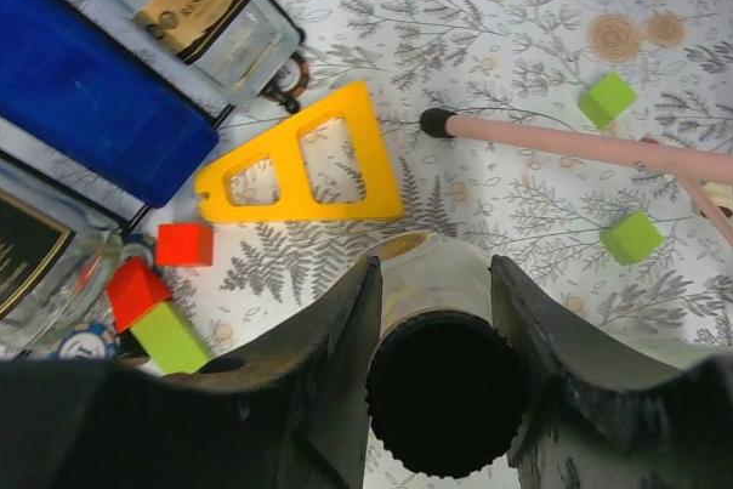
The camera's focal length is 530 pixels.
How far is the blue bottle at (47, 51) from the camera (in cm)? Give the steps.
Real size ≈ 6.3 cm
Opposite edges: (0, 115), (78, 12)
Size in pixels = √((78 − 0)² + (115 − 12)²) = 129 px
Depth = focal length × real size ÷ size in pixels = 530 × 6.3 ÷ 129 = 25.9 cm
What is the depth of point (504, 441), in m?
0.10
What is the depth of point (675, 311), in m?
0.35
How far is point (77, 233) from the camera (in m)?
0.28
